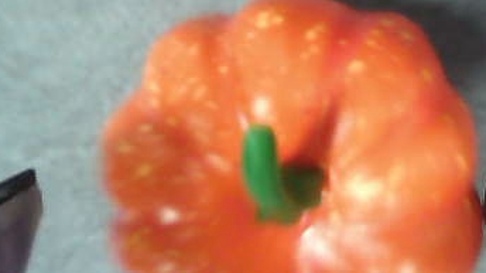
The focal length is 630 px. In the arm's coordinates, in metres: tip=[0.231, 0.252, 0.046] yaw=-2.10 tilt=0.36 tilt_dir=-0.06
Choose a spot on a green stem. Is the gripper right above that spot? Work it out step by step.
Green stem: pixel (271, 176)
Where the gripper would land: (264, 187)
Error right in the picture ~ 0.006 m
Error up in the picture ~ 0.008 m
Picture right, in the arm's axes = (cos(yaw), sin(yaw)) = (cos(-2.10), sin(-2.10)) = (-0.505, -0.863)
Picture up, in the arm's axes = (-sin(yaw), cos(yaw)) = (0.863, -0.505)
Move = error right * picture right + error up * picture up = 0.006 * (-0.505, -0.863) + 0.008 * (0.863, -0.505) = (0.004, -0.009) m
Target = tip + move = (0.231, 0.252) + (0.004, -0.009) = (0.235, 0.243) m
Length of the move = sqrt(0.004**2 + (-0.009)**2) = 0.010 m
Lined up (within 0.02 m)? 0.010 < 0.02, so yes
